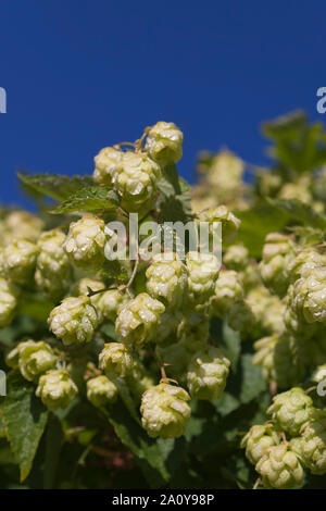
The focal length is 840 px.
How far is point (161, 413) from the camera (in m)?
0.377
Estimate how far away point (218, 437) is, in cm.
46.6
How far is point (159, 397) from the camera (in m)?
0.380
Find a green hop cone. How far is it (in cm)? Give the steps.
Position in the image: (52, 265)
Edges: (50, 231), (54, 300)
Size in pixels = sqrt((54 - 50)**2 + (300 - 231)**2) = 69 px
Real size ~ 3.8 cm
Depth = focal length * real size / size in pixels = 840 * 3.8 / 69 = 46.3 cm
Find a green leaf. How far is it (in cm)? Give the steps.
Position in the image: (146, 446)
Edges: (108, 407), (172, 474)
Size in pixels = sqrt((172 - 108)**2 + (474 - 407)**2) = 93 px
Real size ~ 4.9 cm
Depth = focal length * real size / size in pixels = 840 * 4.9 / 93 = 44.3 cm
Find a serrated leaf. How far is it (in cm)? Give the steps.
Position in the image: (55, 184)
Edges: (19, 177), (92, 185)
Size in pixels = sqrt((92 - 19)**2 + (185 - 177)**2) = 73 px
Real size ~ 4.3 cm
Depth = focal length * real size / size in pixels = 840 * 4.3 / 73 = 49.5 cm
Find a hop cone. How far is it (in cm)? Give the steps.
Position in the image: (86, 242)
Edges: (85, 269), (87, 214)
Size in pixels = sqrt((87 - 85)**2 + (269 - 214)**2) = 55 px
Real size ~ 2.5 cm
Depth = focal length * real size / size in pixels = 840 * 2.5 / 55 = 38.2 cm
